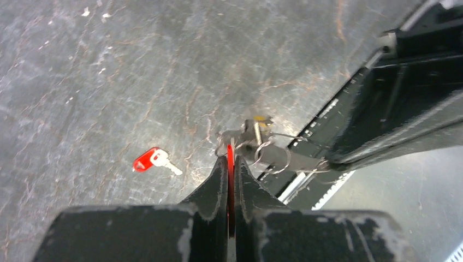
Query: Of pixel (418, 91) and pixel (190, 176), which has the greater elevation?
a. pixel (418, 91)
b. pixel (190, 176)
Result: a. pixel (418, 91)
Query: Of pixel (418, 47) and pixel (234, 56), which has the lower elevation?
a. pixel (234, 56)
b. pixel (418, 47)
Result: a. pixel (234, 56)
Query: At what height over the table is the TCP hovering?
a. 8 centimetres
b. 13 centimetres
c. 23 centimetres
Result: c. 23 centimetres
